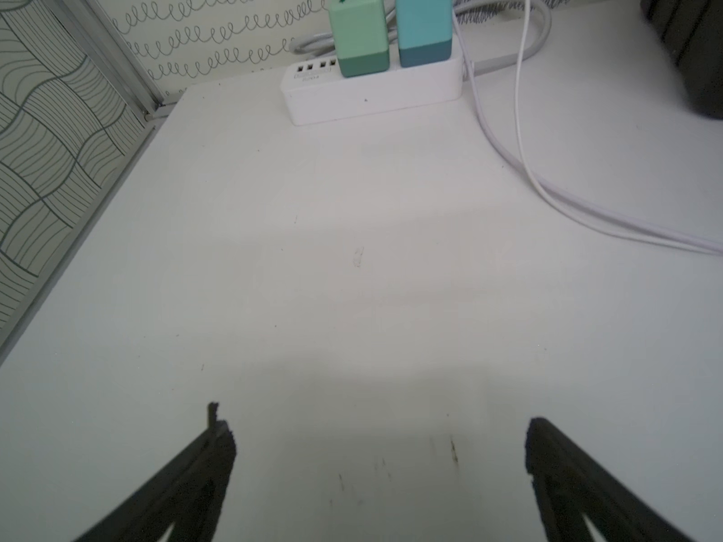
Does the camera see pixel (242, 520) from a shorter distance than pixel (232, 450)? True or false? -> false
Based on this photo, what's the distance between pixel (242, 520) and pixel (232, 450)? I need it in centimetres. -> 5.1
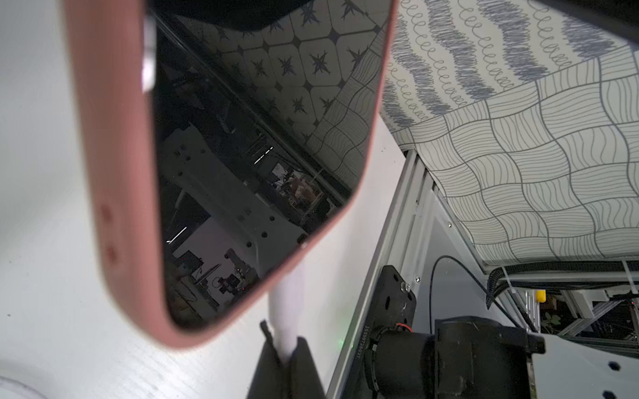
Does the camera see pixel (504, 26) from a shorter distance than pixel (418, 239)? True or false? -> true
Based on this photo, what's the distance between pixel (496, 18) and pixel (540, 377)? I need it in centimetres. -> 33.1
